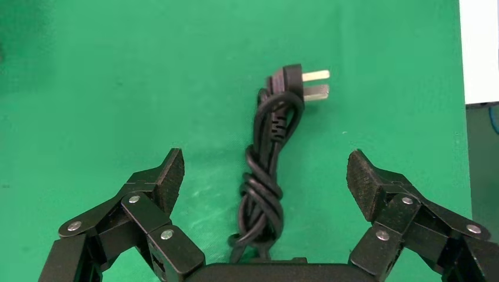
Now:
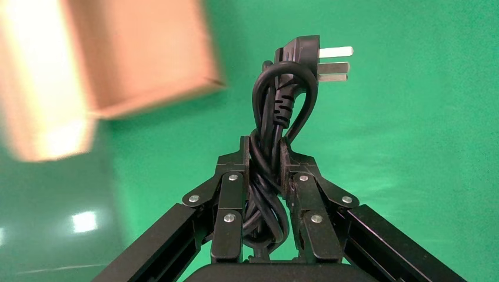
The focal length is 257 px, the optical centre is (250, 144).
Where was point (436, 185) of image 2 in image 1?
[316, 241]
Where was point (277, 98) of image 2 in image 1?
moved
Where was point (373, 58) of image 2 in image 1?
[241, 46]
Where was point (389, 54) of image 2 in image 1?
[263, 44]
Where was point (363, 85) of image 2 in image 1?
[223, 84]
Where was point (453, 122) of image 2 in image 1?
[342, 152]
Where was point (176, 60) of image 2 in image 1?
out of view
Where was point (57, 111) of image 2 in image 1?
out of view
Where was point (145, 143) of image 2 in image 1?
out of view
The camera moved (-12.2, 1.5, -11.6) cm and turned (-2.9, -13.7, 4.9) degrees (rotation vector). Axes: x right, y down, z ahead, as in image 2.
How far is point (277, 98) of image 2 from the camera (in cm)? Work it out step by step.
Same point in image 1: it moved, so can't triangulate
Depth by eye: about 14.9 cm
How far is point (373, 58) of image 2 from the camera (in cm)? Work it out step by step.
Same point in image 1: (241, 46)
Lens distortion: small
Corrected for the turn = (241, 46) rotated by (2.9, 13.7, -4.9) degrees = (294, 27)
Disparity in x = 294 - 373 = -79 px
Pixels from centre = 294 - 250 = 44 px
Depth = (focal length * move right - pixels from centre * move ahead) / disparity = (257 * (-12.2) - 44 * (-11.6)) / (-79) = (-3135.4 - (-510.4)) / (-79) = -2625 / (-79) = 33.2 cm
